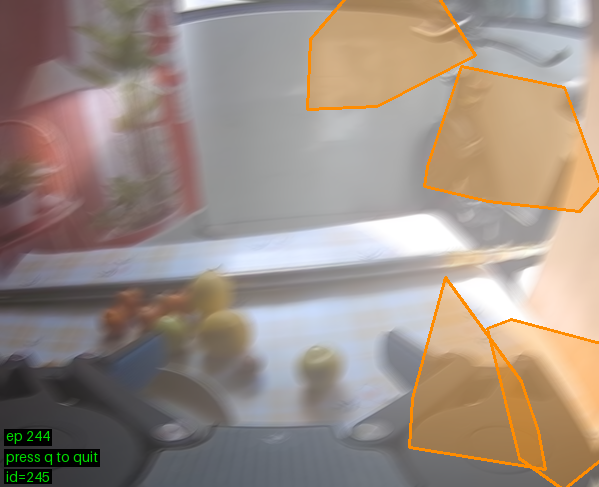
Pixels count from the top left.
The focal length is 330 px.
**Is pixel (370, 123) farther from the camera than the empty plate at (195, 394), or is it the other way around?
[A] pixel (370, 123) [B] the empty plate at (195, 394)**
A

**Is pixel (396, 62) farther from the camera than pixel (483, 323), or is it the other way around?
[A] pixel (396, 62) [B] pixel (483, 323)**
A

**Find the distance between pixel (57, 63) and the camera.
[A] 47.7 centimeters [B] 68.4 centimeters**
B

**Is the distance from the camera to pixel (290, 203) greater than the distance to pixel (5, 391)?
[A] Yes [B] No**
A

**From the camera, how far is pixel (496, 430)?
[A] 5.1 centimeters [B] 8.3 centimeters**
A

